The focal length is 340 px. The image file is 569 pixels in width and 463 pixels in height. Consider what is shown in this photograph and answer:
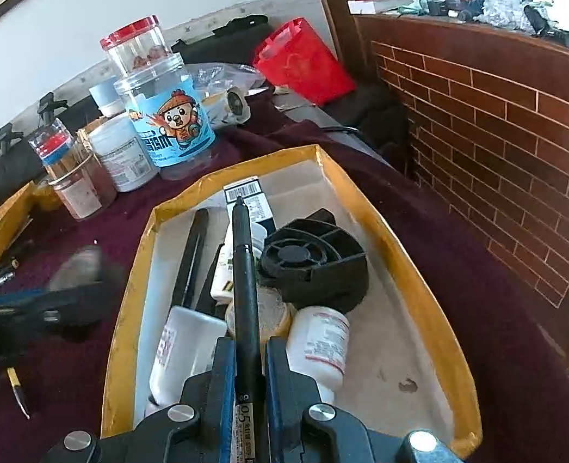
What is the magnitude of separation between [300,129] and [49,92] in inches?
62.23

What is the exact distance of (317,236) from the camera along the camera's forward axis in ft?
0.715

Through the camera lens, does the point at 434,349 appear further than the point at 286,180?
No

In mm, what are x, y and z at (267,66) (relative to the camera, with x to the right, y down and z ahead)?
(-45, -576, 1065)

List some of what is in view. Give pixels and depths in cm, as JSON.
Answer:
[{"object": "slim black pen", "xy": [246, 310], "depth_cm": 11.8}, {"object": "long yellow-rimmed cardboard tray", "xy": [432, 310], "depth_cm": 15.2}, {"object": "black round fan housing", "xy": [315, 261], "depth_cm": 20.1}]

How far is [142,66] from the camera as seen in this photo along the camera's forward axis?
0.367 metres

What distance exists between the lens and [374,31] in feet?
3.438

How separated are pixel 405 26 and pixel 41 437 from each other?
1.179 metres

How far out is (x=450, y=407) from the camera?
127 millimetres

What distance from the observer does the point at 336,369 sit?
159 millimetres

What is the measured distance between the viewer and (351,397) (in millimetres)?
171

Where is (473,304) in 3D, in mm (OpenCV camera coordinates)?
(127, 44, 194)

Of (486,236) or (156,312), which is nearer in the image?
(156,312)

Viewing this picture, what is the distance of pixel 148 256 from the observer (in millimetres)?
289

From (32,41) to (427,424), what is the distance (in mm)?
1980

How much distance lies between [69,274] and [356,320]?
182 millimetres

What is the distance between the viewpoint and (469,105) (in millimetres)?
741

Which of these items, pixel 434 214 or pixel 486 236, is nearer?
pixel 434 214
